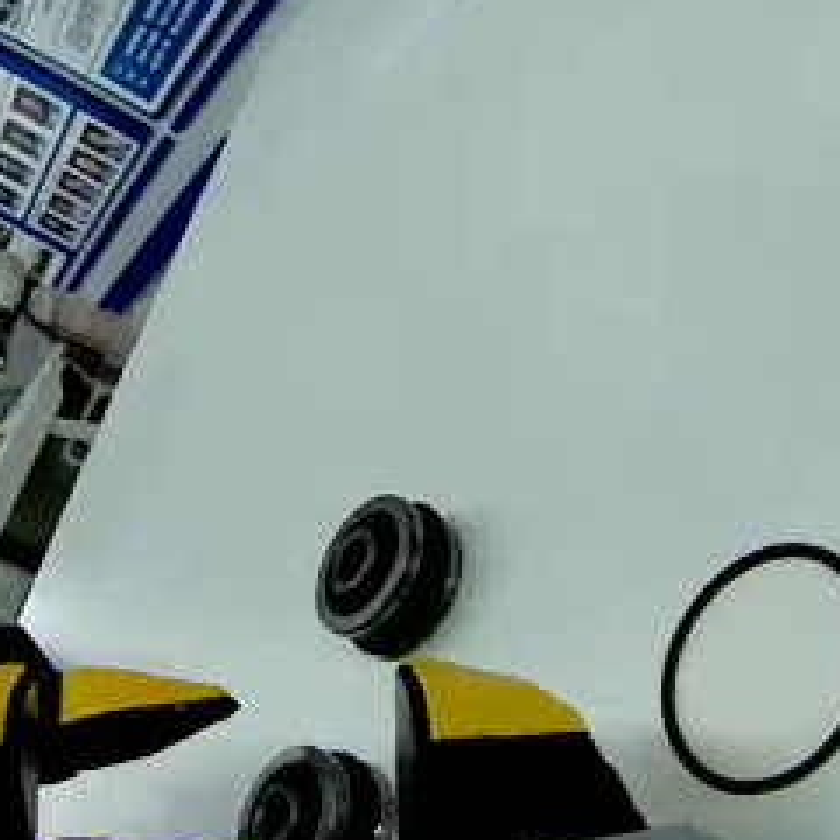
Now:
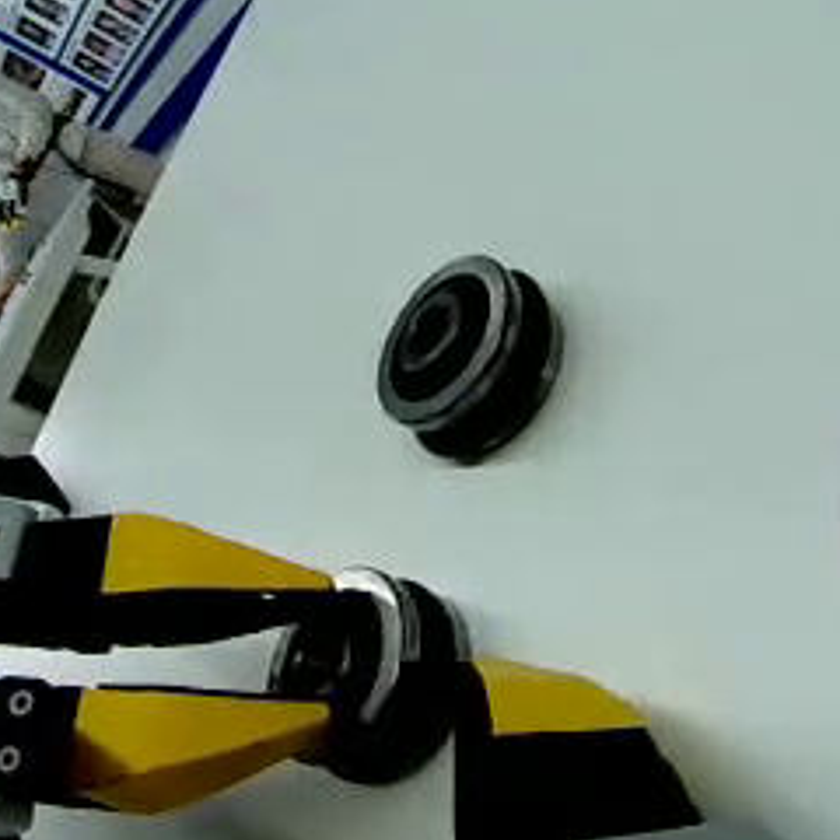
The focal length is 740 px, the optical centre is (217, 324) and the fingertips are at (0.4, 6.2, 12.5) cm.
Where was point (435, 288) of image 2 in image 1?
[357, 523]
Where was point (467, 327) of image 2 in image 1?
[381, 557]
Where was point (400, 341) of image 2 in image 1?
[331, 567]
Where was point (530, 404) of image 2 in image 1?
[435, 611]
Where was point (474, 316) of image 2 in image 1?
[386, 548]
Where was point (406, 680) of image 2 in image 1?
[341, 830]
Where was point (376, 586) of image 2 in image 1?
[315, 759]
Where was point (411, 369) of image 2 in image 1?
[340, 590]
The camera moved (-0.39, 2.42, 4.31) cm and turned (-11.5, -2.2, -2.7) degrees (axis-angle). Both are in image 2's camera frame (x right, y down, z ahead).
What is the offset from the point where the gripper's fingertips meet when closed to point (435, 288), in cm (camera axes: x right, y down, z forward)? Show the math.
Same point in image 1: (357, 523)
Lens distortion: too large to triangulate
Estimated depth ≈ 16.3 cm
Right of the camera ≈ 5.0 cm
Down from the camera ≈ -0.8 cm
Offset = (right, down, depth) - fingertips = (5.0, -0.8, 16.3) - (0.4, 6.2, 12.5) = (4.6, -7.0, 3.8) cm
Between the fingers? no
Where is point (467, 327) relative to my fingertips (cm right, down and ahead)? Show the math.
Same point in image 1: (381, 557)
Lens distortion: too large to triangulate
Estimated depth ≈ 14.5 cm
Right of the camera ≈ 5.1 cm
Down from the camera ≈ 0.0 cm
Offset = (right, down, depth) - fingertips = (5.1, 0.0, 14.5) - (0.4, 6.2, 12.5) = (4.7, -6.2, 2.0) cm
Between the fingers? no
